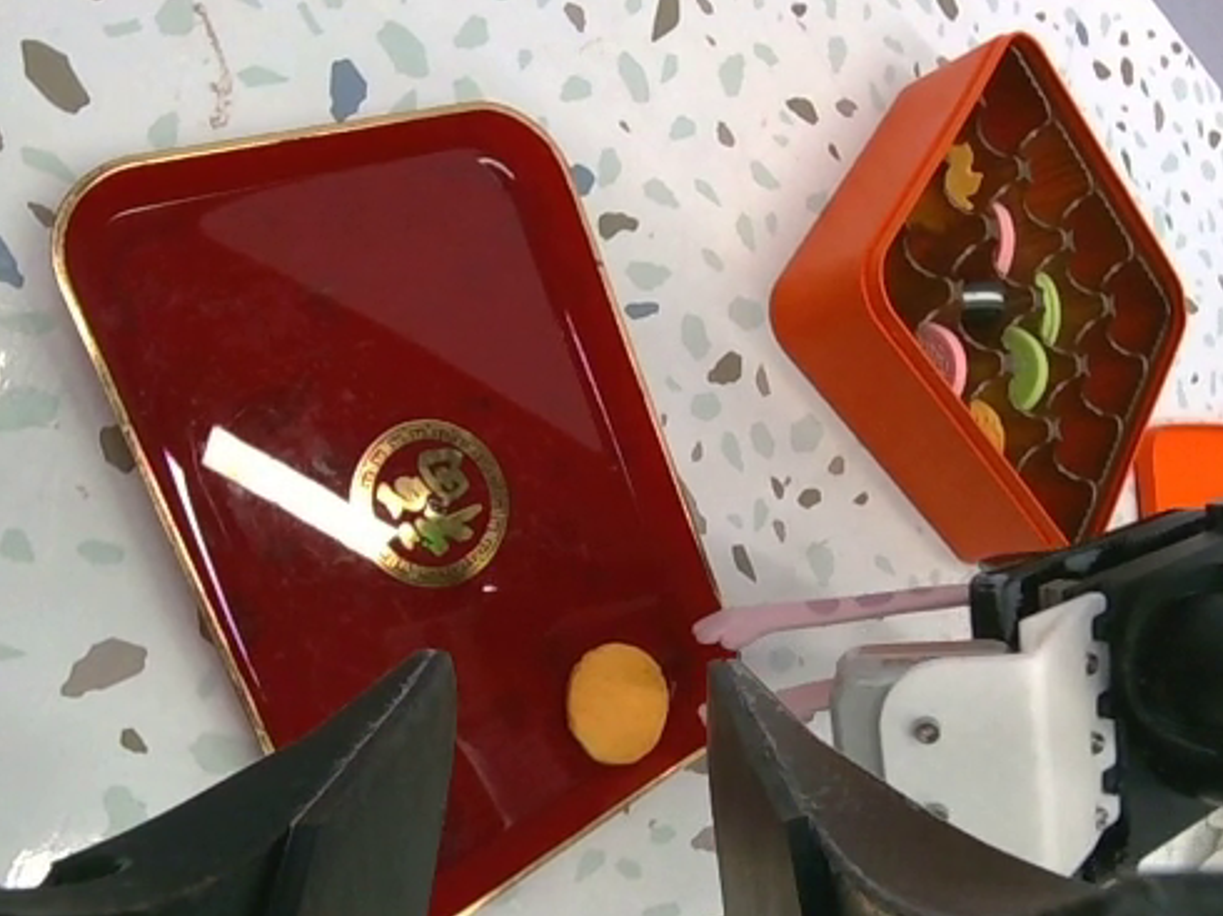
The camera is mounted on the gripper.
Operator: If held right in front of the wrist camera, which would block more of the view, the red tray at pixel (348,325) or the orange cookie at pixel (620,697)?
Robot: the red tray
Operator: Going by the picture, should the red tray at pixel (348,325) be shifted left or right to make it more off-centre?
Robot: left
